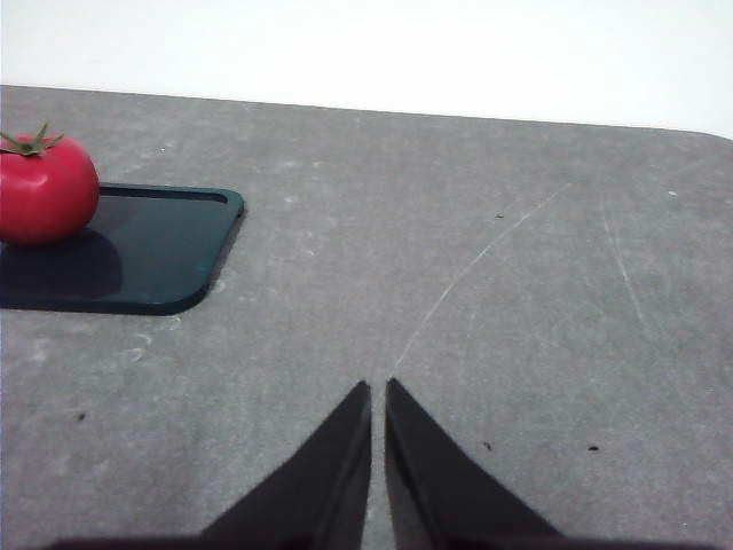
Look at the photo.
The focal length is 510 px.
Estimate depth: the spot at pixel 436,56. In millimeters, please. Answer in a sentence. The camera sees the spot at pixel 436,56 at a depth of 642 mm.
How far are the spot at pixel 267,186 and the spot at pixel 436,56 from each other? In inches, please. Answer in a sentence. The Euclidean distance from the spot at pixel 267,186 to the spot at pixel 436,56 measures 12.0 in.
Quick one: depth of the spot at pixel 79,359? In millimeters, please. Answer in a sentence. The camera is separated from the spot at pixel 79,359 by 282 mm.
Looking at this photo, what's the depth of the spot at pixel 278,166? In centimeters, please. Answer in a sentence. The spot at pixel 278,166 lies at roughly 51.7 cm from the camera.
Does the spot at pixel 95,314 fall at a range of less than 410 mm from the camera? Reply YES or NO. YES
